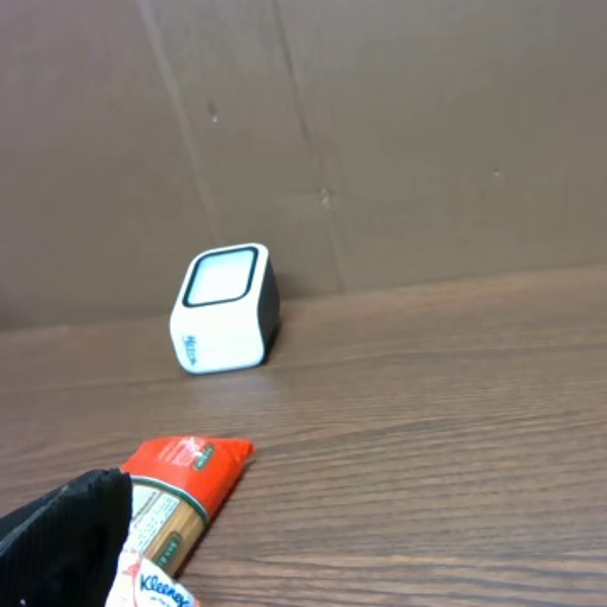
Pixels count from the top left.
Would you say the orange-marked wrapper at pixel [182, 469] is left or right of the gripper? Hmm, left.
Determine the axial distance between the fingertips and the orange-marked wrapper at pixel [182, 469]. Approx. 20.6 centimeters.
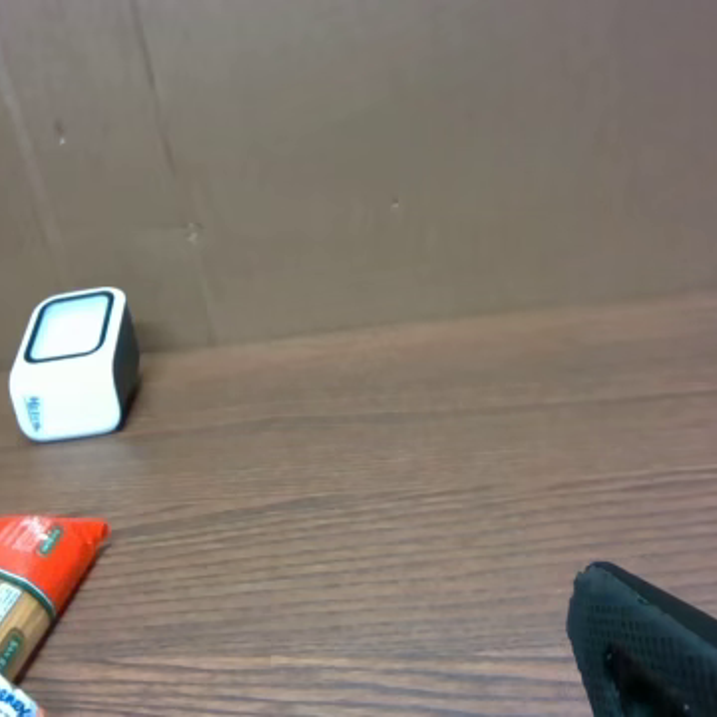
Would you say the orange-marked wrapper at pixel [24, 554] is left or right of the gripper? Hmm, left.
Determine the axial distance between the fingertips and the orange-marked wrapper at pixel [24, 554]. Approx. 20.6 centimeters.
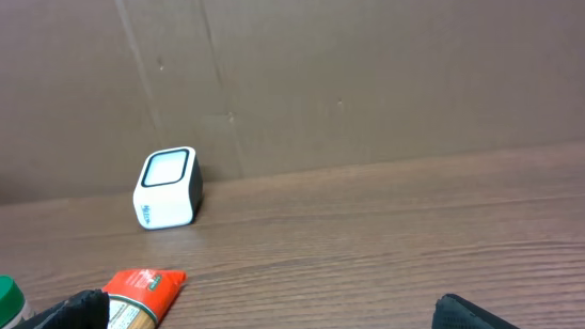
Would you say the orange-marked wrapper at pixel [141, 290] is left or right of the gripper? Hmm, left.
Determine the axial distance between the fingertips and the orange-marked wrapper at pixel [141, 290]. Approx. 20.6 centimeters.
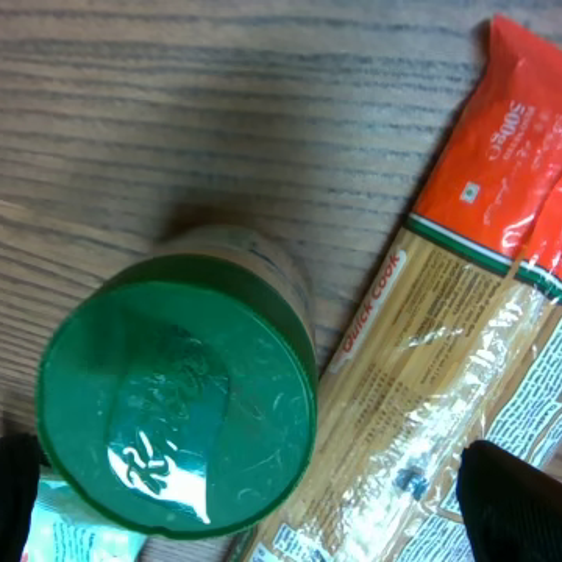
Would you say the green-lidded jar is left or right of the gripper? Hmm, left.
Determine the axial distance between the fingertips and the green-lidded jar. Approx. 2.0 centimeters.
